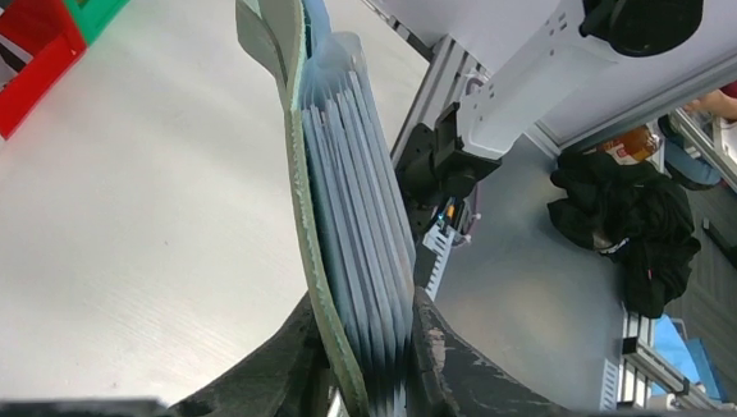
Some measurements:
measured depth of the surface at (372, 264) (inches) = 4.4
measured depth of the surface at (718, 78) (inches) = 30.8
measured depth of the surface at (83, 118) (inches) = 20.4
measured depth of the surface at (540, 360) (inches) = 30.0
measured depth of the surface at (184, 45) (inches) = 23.9
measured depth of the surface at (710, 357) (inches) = 104.7
